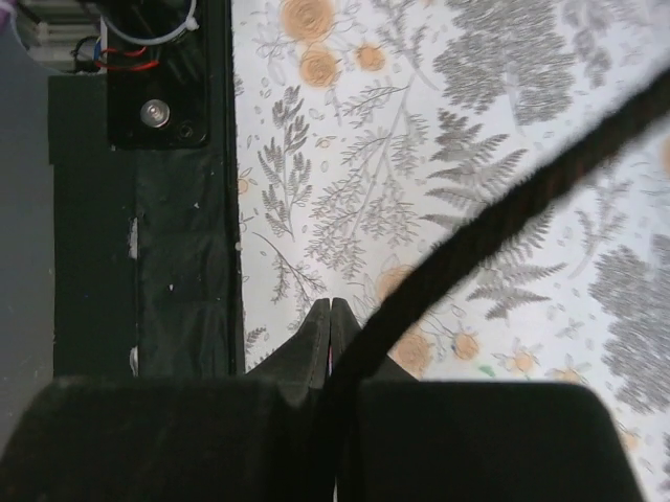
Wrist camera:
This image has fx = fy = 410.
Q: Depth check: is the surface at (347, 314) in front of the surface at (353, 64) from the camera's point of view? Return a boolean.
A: True
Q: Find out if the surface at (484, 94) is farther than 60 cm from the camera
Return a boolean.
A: False
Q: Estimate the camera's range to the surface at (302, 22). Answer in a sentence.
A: I'd estimate 30.1 cm.
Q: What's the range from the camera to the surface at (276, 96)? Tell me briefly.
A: 29.7 cm from the camera.
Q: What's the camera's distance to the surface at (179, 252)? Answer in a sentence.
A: It's about 28.7 cm away.
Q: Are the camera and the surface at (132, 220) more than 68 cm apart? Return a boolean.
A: False
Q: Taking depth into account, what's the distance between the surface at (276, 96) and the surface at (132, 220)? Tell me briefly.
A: Approximately 13.5 cm.
